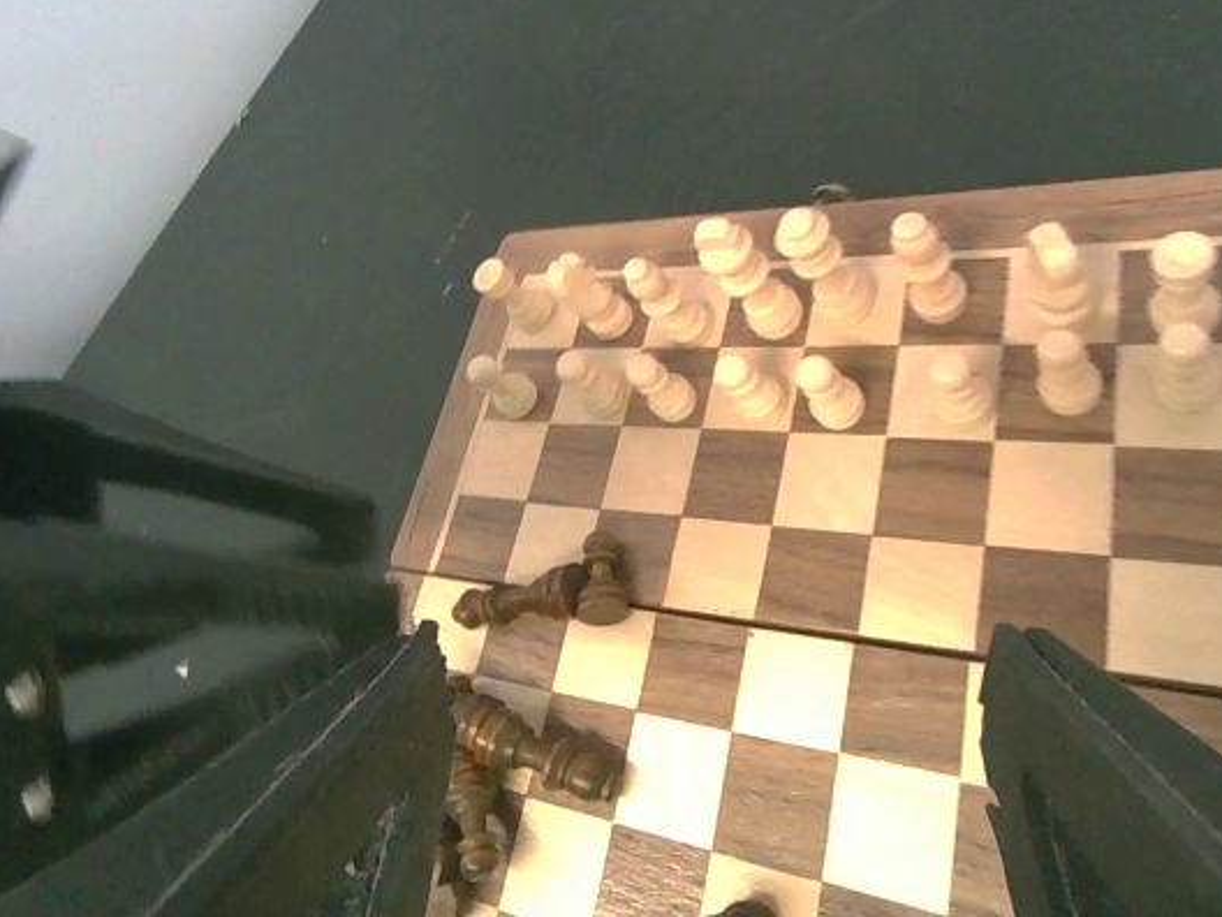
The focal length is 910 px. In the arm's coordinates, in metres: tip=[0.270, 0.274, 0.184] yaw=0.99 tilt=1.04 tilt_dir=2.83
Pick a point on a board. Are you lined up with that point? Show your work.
Board: at (804, 767)
Spot straight below the gripper: (976, 793)
Offset right in the picture ~ -0.042 m
Offset up in the picture ~ 0.008 m
Picture right, in the arm's axes = (cos(yaw), sin(yaw)) = (cos(0.99), sin(0.99)) = (0.549, 0.836)
Picture up, in the arm's axes = (-sin(yaw), cos(yaw)) = (-0.836, 0.549)
Move = offset right * picture right + offset up * picture up = -0.042 * (0.549, 0.836) + 0.008 * (-0.836, 0.549) = (-0.030, -0.031) m
Goal = tip + move = (0.270, 0.274) + (-0.030, -0.031) = (0.240, 0.243) m
Length of the move = sqrt((-0.030)**2 + (-0.031)**2) = 0.043 m
Lined up (within 0.02 m)? 0.043 >= 0.02, so no
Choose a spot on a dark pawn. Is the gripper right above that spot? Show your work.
Dark pawn: at (551, 598)
Spot straight below the gripper: (976, 793)
Offset right in the picture ~ -0.113 m
Offset up in the picture ~ 0.056 m
Picture right, in the arm's axes = (cos(yaw), sin(yaw)) = (cos(0.99), sin(0.99)) = (0.549, 0.836)
Picture up, in the arm's axes = (-sin(yaw), cos(yaw)) = (-0.836, 0.549)
Move = offset right * picture right + offset up * picture up = -0.113 * (0.549, 0.836) + 0.056 * (-0.836, 0.549) = (-0.109, -0.064) m
Goal = tip + move = (0.270, 0.274) + (-0.109, -0.064) = (0.161, 0.210) m
Length of the move = sqrt((-0.109)**2 + (-0.064)**2) = 0.126 m
Lined up (within 0.02 m)? 0.126 >= 0.02, so no
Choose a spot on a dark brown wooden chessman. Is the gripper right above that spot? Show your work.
Dark brown wooden chessman: at (496, 732)
Spot straight below the gripper: (976, 793)
Offset right in the picture ~ -0.127 m
Offset up in the picture ~ 0.018 m
Picture right, in the arm's axes = (cos(yaw), sin(yaw)) = (cos(0.99), sin(0.99)) = (0.549, 0.836)
Picture up, in the arm's axes = (-sin(yaw), cos(yaw)) = (-0.836, 0.549)
Move = offset right * picture right + offset up * picture up = -0.127 * (0.549, 0.836) + 0.018 * (-0.836, 0.549) = (-0.085, -0.096) m
Goal = tip + move = (0.270, 0.274) + (-0.085, -0.096) = (0.185, 0.178) m
Length of the move = sqrt((-0.085)**2 + (-0.096)**2) = 0.128 m
Lined up (within 0.02 m)? 0.128 >= 0.02, so no
